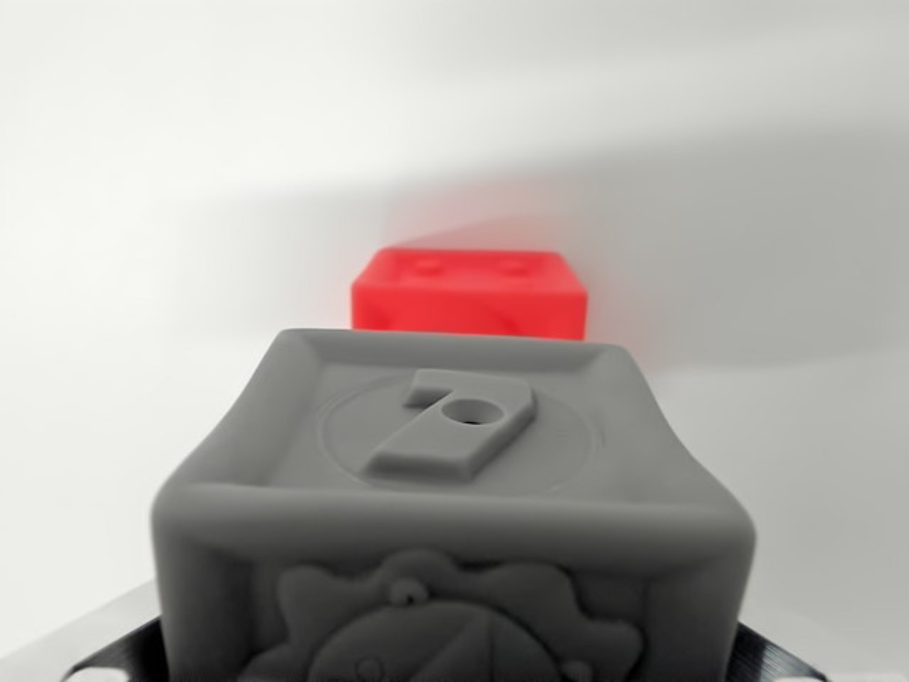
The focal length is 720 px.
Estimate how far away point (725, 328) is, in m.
0.22
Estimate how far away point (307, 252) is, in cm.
21.2
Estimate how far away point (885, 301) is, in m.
0.21
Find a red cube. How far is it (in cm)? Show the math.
Position in the image: (412, 290)
Opposite edges: (352, 285), (585, 296)
Size in pixels = √((585 - 352)² + (296 - 285)²) = 233 px
Physical size ≈ 5.3 cm
Distance = focal length · physical size / size in pixels = 720 · 5.3 / 233 = 16.4 cm
